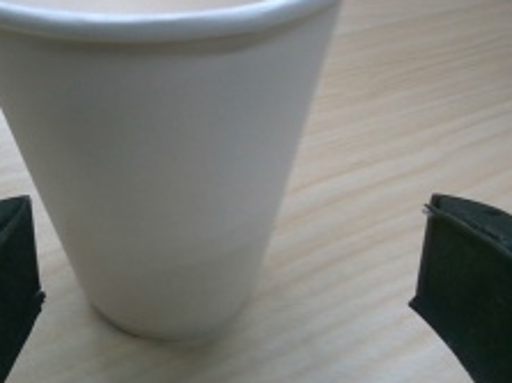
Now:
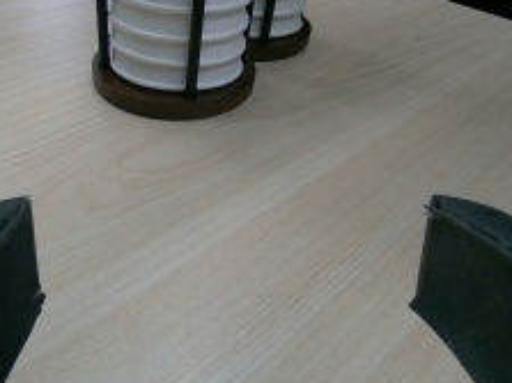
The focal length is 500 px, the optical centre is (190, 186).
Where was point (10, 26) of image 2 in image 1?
[394, 37]
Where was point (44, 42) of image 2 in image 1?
[454, 66]
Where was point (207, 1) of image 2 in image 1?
out of view
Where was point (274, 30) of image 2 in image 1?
out of view
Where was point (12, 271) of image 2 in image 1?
on the gripper
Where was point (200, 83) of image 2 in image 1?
out of view
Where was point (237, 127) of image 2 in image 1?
out of view
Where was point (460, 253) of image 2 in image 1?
on the gripper
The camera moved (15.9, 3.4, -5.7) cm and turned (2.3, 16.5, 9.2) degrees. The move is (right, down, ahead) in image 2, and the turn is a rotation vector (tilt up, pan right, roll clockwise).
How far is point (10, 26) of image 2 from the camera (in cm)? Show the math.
Match in image 1: (394, 37)
Lens distortion: small
Without the rotation = (394, 37) rotated by (-2.3, -16.5, -9.2) degrees = (217, 50)
Parallax in x = 217 - 10 = 207 px
Pixels from centre = 217 - 190 = 27 px
Depth = (focal length * move right - pixels from centre * move ahead) / parallax = (500 * 15.9 - 27 * (-5.7)) / 207 = (7950 - (-153.9)) / 207 = 8103.9 / 207 = 39.1 cm
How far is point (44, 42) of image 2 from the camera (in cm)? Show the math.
Match in image 1: (454, 66)
Lens distortion: small
Without the rotation = (454, 66) rotated by (-2.3, -16.5, -9.2) degrees = (271, 72)
Parallax in x = 271 - 44 = 227 px
Pixels from centre = 271 - 190 = 81 px
Depth = (focal length * move right - pixels from centre * move ahead) / parallax = (500 * 15.9 - 81 * (-5.7)) / 227 = (7950 - (-461.7)) / 227 = 8411.7 / 227 = 37.1 cm
